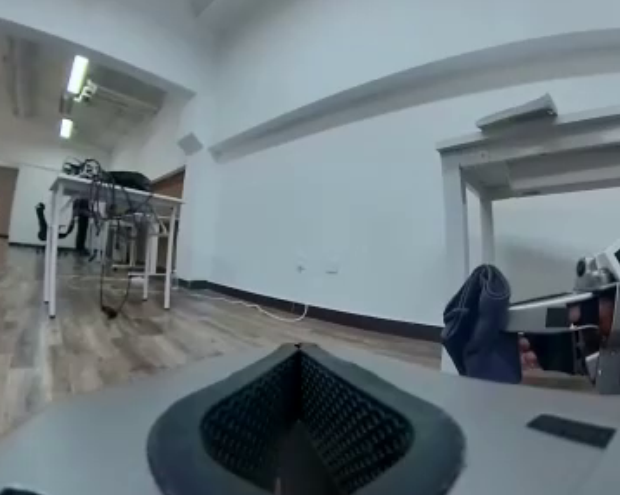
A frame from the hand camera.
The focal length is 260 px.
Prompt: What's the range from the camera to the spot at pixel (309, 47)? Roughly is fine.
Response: 169 cm

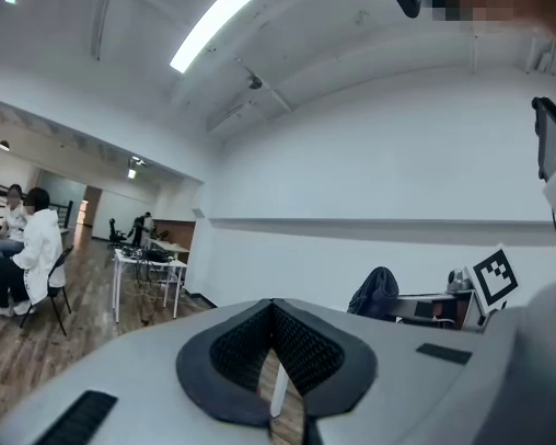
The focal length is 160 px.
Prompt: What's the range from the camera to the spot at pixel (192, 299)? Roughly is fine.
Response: 254 cm

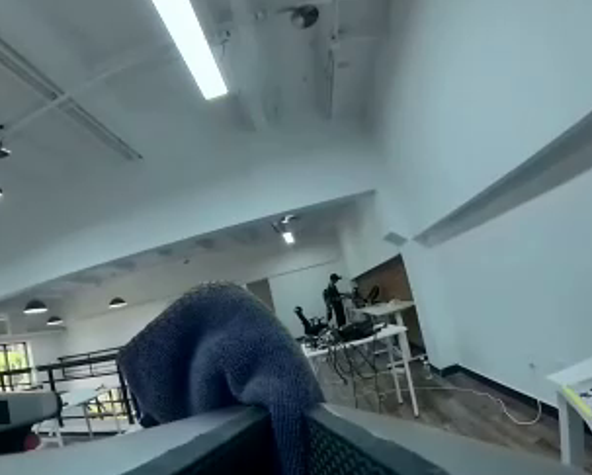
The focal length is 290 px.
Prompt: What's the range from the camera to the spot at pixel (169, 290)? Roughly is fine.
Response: 484 cm

